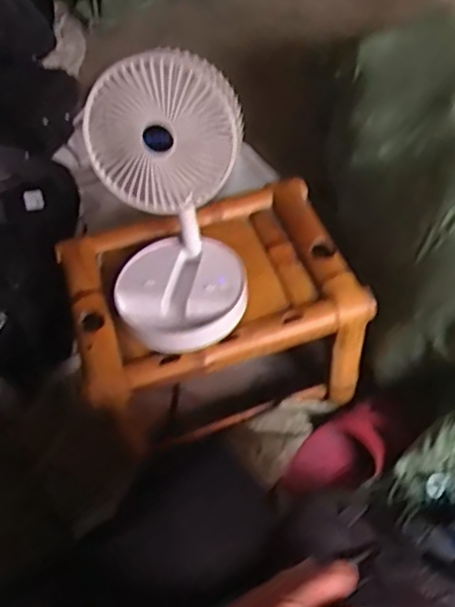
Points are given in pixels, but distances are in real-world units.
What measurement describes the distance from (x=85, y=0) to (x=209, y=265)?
1318mm

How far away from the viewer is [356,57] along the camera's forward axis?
1.019 metres

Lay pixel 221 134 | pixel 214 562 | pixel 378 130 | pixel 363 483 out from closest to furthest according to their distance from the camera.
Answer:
pixel 214 562 → pixel 221 134 → pixel 363 483 → pixel 378 130

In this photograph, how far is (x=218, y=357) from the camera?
72.2cm

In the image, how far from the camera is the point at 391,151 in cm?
89.8

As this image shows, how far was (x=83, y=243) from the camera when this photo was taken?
82.2 cm

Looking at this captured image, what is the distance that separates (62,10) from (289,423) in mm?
1429

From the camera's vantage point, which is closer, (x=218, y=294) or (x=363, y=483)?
(x=218, y=294)

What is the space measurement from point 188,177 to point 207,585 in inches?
15.75

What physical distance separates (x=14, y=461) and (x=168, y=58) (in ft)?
2.129

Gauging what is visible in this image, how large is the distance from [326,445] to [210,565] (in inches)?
19.34

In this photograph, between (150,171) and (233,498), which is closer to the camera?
(233,498)

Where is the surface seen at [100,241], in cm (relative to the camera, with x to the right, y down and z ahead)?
(-17.4, -8.6, 82.9)

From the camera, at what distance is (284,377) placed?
99.3cm

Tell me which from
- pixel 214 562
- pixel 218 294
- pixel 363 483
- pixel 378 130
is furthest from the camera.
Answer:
pixel 378 130

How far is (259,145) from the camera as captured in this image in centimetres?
139.2

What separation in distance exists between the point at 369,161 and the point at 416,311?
0.285m

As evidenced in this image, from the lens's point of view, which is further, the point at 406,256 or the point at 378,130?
the point at 378,130

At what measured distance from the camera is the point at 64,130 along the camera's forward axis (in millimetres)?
1254

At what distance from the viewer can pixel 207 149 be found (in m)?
0.619

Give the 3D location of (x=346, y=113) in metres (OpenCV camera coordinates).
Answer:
(0.204, -0.325, 1.015)

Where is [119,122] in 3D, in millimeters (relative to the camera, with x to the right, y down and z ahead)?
(-113, -189, 617)

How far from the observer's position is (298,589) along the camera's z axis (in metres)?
0.370
